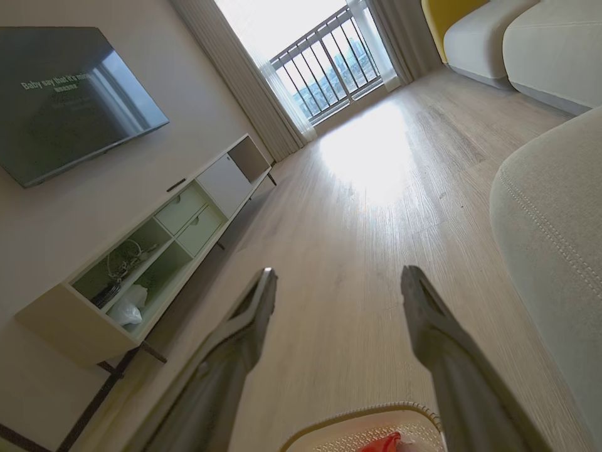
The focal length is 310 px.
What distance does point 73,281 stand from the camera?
1.20 meters

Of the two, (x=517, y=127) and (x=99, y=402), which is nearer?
(x=517, y=127)

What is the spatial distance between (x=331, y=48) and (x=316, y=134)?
91.2 centimetres

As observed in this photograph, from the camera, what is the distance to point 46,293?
1193mm

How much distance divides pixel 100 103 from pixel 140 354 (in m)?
1.47

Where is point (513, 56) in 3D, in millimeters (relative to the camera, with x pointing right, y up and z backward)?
(860, 689, -1165)

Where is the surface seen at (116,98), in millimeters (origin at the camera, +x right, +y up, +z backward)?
(-1166, 810, -2100)

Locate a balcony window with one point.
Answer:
(323, 63)

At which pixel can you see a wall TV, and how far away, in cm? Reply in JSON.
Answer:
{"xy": [41, 94], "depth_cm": 170.4}

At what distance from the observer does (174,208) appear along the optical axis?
168.1 centimetres

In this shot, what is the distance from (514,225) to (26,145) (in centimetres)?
196.5

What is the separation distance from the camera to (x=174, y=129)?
2519 mm

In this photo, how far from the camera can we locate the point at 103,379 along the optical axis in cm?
146.7

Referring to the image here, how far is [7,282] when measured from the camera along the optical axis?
1340 millimetres

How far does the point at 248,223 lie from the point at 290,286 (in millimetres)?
1168

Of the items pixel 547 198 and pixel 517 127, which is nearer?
pixel 547 198

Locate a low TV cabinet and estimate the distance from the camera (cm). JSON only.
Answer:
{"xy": [142, 252], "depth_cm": 158.5}

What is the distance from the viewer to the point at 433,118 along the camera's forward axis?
1799 millimetres

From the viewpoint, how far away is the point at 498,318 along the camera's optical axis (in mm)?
610

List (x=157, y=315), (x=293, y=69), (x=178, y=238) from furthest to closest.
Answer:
1. (x=293, y=69)
2. (x=178, y=238)
3. (x=157, y=315)
